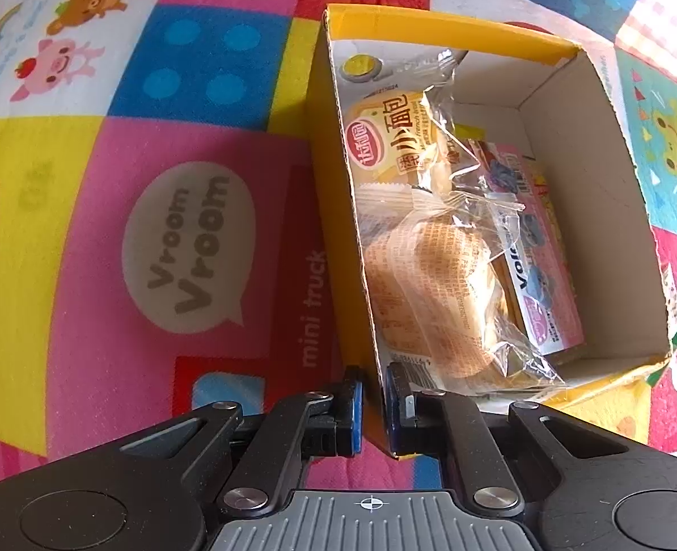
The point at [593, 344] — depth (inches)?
8.4 in
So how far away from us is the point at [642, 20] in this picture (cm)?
28.0 cm
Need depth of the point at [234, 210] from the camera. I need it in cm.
21.5 cm
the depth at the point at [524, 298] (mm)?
188 mm
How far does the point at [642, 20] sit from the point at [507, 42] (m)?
0.259 m
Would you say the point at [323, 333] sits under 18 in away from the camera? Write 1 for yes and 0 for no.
1
